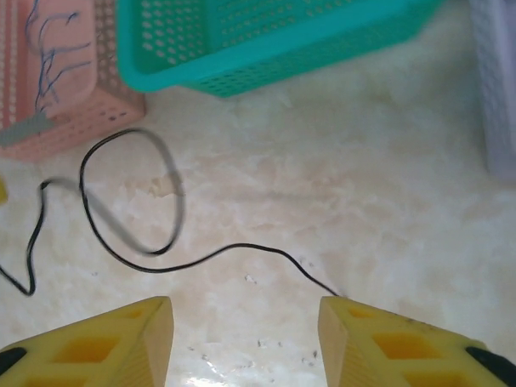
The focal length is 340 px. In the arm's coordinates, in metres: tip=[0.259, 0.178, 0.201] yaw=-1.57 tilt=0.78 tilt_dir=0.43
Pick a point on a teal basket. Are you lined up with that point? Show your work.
Teal basket: pixel (222, 37)
Where the gripper would land if lowered straight down: (337, 283)
Offset right in the picture ≈ -0.098 m
Offset up in the picture ≈ 0.247 m
Picture right, in the arm's axes = (cos(yaw), sin(yaw)) = (cos(-1.57), sin(-1.57)) = (0.001, -1.000)
Picture up, in the arm's axes = (-sin(yaw), cos(yaw)) = (1.000, 0.001)
Move = offset right · picture right + offset up · picture up = -0.098 · (0.001, -1.000) + 0.247 · (1.000, 0.001) = (0.247, 0.098) m
Target = tip + move = (0.259, 0.178) + (0.247, 0.098) = (0.506, 0.276) m
Length of the move = √(0.247² + 0.098²) = 0.266 m
Lined up (within 0.02 m)? 0.266 ≥ 0.02, so no
